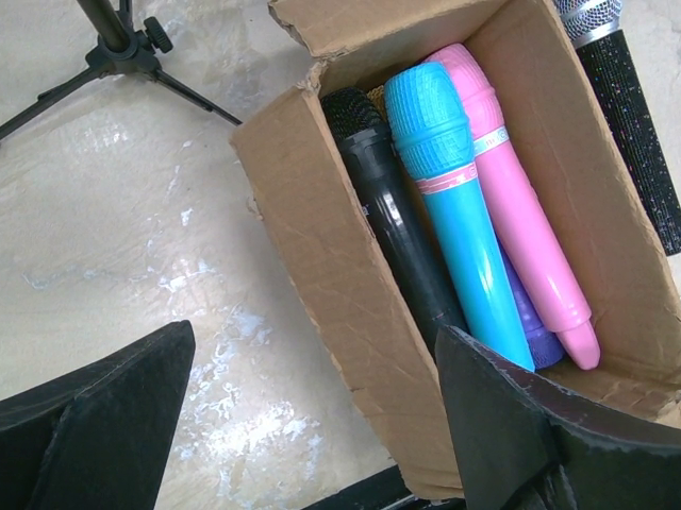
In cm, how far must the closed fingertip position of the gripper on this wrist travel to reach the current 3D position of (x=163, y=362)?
4.8

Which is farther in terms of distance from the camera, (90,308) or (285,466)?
(285,466)

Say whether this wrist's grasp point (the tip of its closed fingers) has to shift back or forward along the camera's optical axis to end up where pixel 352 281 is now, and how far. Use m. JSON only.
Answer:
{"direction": "forward", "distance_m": 0.085}

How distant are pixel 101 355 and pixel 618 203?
34.5 centimetres

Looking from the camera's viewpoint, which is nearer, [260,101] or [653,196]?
[260,101]

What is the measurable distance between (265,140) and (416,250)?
0.110 metres

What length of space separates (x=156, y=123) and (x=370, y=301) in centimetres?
20.7

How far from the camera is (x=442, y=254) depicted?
29.1 centimetres

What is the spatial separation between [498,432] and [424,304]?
19.0cm

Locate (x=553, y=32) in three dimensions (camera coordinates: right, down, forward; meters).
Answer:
(0.113, -0.118, 0.242)

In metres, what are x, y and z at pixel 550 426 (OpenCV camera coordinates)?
(0.033, 0.027, 0.072)

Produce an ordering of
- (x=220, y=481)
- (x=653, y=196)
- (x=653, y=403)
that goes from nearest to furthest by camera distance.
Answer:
(x=653, y=403)
(x=220, y=481)
(x=653, y=196)

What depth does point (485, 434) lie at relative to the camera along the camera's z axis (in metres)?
0.100

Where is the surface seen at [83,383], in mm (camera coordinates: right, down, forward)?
(-51, 26, 91)

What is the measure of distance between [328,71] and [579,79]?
0.134m

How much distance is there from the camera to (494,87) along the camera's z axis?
0.297 meters

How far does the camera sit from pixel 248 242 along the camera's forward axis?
338 mm

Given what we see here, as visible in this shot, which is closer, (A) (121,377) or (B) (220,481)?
(A) (121,377)

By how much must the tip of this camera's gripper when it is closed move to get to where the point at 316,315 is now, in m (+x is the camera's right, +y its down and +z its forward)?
(-0.005, 0.009, 0.110)

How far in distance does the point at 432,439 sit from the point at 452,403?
0.134 m

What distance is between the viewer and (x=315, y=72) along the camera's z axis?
214mm

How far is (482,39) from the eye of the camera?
0.285 m

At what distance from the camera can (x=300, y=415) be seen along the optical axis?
34.8cm

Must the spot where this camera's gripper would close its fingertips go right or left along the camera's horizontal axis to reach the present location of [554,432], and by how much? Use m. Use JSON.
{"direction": "right", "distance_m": 0.041}

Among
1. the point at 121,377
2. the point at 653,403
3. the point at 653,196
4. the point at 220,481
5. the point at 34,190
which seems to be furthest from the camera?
the point at 653,196

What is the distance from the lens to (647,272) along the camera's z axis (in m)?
0.264

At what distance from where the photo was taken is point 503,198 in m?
0.295
